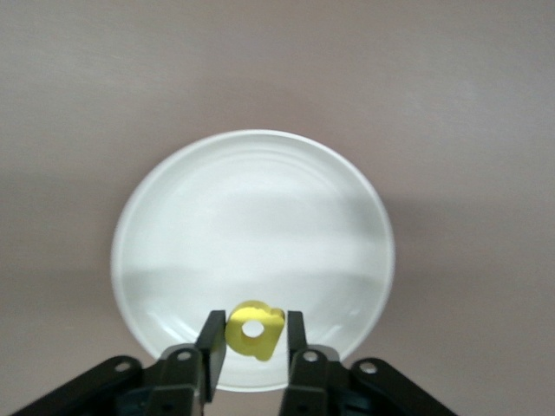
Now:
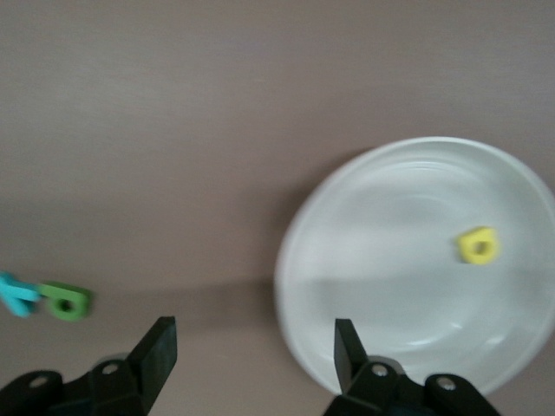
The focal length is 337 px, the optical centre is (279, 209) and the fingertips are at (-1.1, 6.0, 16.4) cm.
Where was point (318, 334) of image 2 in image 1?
[158, 313]
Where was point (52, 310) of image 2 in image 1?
out of view
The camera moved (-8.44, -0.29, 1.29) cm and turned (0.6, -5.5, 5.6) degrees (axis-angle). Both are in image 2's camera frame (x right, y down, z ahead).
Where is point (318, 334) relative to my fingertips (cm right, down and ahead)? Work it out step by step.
Same point in image 1: (158, 313)
Lens distortion: small
Without the rotation = (158, 313) rotated by (-0.6, 5.5, -5.6) degrees = (204, 323)
Parallax in x = 204 - 318 = -114 px
Pixels from centre = 204 - 279 = -75 px
Depth = (focal length * move right - pixels from centre * move ahead) / parallax = (337 * (-8.44) - (-75) * 1.29) / (-114) = (-2844.28 - (-96.75)) / (-114) = -2747.53 / (-114) = 24.1 cm
Right of the camera = (x - centre x) * depth / focal length = (318 - 279) * 24.1 / 337 = 2.8 cm
Down from the camera = (y - centre y) * depth / focal length = (334 - 209) * 24.1 / 337 = 8.9 cm
Offset = (right, down, depth) - fingertips = (2.8, 8.9, 24.1) - (-1.1, 6.0, 16.4) = (3.9, 2.9, 7.7) cm
Is that point where the fingertips would close? no
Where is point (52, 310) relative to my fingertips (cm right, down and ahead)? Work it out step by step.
Same point in image 1: out of view, so can't triangulate
Depth by eye ~ 24.0 cm
Right of the camera ~ -16.4 cm
Down from the camera ~ 7.3 cm
Offset = (right, down, depth) - fingertips = (-16.4, 7.3, 24.0) - (-1.1, 6.0, 16.4) = (-15.3, 1.3, 7.6) cm
Is that point where the fingertips would close? no
